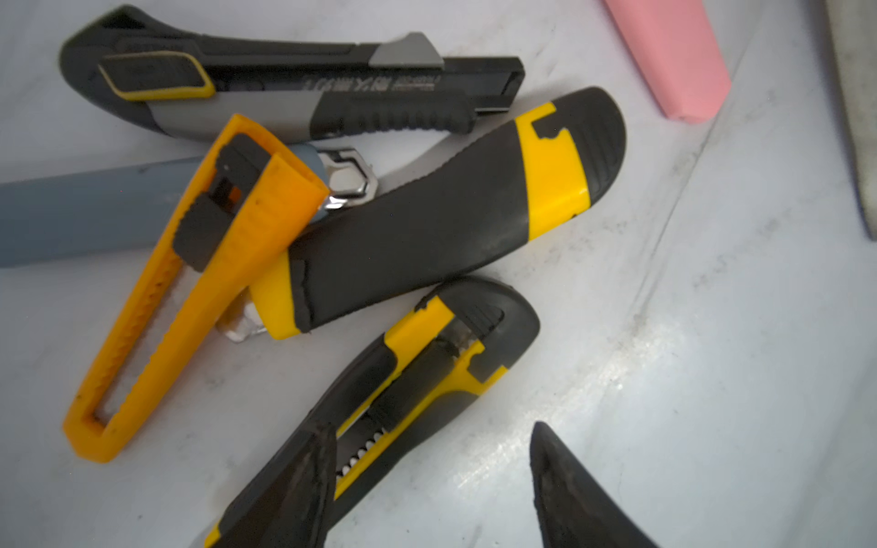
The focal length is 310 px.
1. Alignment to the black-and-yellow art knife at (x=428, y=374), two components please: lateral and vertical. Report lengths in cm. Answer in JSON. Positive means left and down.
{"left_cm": 0.2, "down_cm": -0.9}
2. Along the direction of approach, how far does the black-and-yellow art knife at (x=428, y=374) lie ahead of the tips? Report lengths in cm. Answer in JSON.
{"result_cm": 1.8}
